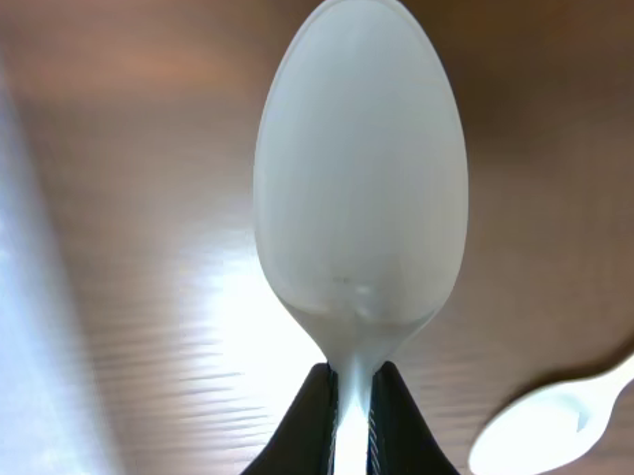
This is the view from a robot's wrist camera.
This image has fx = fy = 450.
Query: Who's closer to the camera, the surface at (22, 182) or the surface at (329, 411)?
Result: That would be the surface at (329, 411).
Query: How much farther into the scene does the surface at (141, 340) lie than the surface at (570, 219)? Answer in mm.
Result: The surface at (141, 340) is 32 millimeters farther back.
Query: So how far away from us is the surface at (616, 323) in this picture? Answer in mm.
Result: Maybe 158 millimeters.
